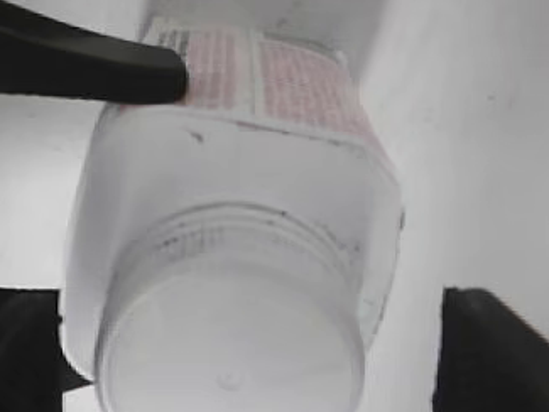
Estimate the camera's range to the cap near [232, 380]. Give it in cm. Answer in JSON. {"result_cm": 11.9}
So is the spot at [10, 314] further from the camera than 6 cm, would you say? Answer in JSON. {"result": true}
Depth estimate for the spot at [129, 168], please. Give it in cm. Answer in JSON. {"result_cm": 13.3}
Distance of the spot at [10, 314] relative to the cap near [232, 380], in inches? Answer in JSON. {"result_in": 1.3}
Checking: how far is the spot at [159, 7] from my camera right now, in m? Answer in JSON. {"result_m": 0.218}
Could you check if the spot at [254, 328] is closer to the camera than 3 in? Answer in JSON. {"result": false}
